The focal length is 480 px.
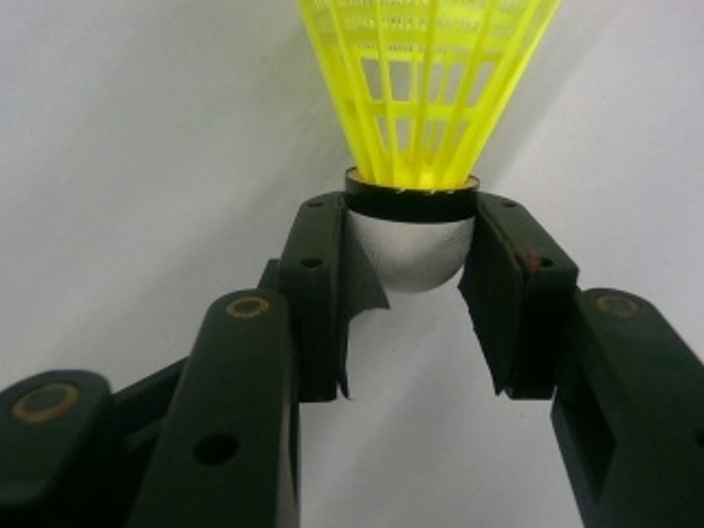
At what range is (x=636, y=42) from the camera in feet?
0.450

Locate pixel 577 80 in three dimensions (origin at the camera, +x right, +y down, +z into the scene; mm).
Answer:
(66, -54, 136)

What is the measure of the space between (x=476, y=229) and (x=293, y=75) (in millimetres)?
63

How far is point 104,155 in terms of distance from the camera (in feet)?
0.395

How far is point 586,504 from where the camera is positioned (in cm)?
6.7

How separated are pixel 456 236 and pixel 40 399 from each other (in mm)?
73

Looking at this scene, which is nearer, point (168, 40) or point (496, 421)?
point (168, 40)

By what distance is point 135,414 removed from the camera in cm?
6.8

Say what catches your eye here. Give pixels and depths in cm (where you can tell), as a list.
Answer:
- yellow skirt (427, 89)
- cork (412, 251): 9.6 cm

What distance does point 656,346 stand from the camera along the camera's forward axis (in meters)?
0.063

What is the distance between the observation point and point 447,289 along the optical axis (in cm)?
13.6

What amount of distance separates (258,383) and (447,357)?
3.48 inches

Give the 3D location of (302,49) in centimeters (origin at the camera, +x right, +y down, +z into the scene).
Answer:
(-1.3, -5.6, 12.4)

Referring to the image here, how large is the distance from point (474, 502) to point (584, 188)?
0.102m

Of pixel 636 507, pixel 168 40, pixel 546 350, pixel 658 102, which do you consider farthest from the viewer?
pixel 658 102

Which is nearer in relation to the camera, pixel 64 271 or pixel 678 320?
pixel 64 271

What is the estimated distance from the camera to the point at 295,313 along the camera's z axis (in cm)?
7.8

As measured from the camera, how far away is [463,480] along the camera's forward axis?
0.468 ft
